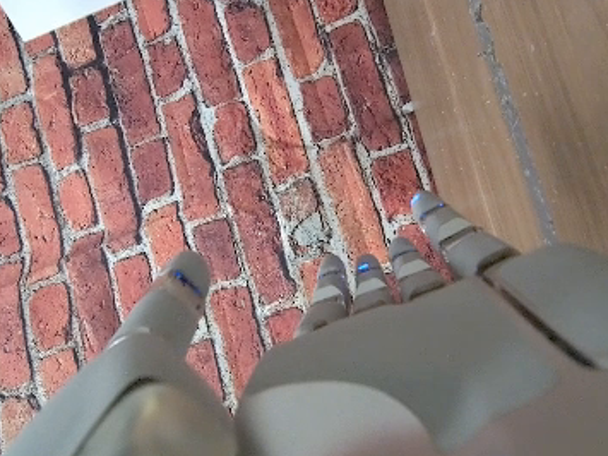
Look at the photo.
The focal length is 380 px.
How far is the surface at <252, 21> beyond the surface at <584, 210> as seen from the camera? Tell me briefly.
374 mm farther.
Depth of the surface at <244, 326> from the viewer? Tell me briefly.
It's about 559 mm away.
What distance is the surface at <50, 156> from the camera at? Tell me briefly.
Roughly 632 mm.
Which one is deeper in the image, the surface at <471, 52> or the surface at <71, 114>? Tell me briefly.
Farther: the surface at <71, 114>
What depth does the camera see the surface at <581, 42> at? Tell me briefly.
169 mm from the camera.
In the actual world, the surface at <584, 210> is how far from the surface at <244, 326>? Tell me briefly.
451 mm or so.
